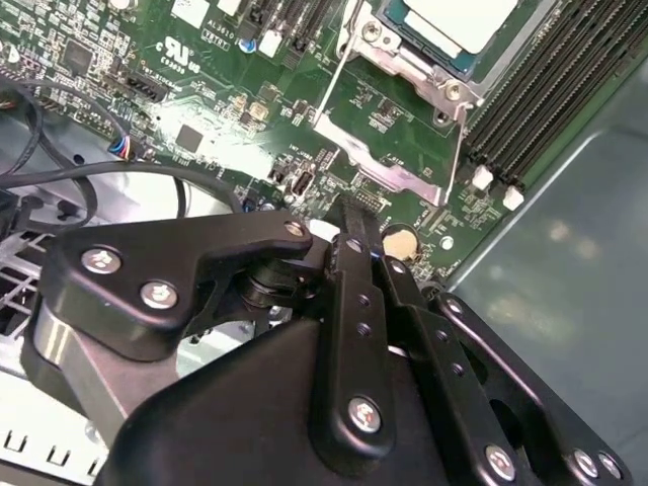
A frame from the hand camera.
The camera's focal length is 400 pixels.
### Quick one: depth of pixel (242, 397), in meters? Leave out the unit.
0.063

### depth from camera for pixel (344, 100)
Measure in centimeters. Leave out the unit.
19.3

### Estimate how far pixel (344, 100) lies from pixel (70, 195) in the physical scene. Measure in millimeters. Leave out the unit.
166

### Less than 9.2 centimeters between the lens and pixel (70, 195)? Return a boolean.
False

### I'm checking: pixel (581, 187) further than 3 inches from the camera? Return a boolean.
True

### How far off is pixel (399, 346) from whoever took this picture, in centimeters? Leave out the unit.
10.0

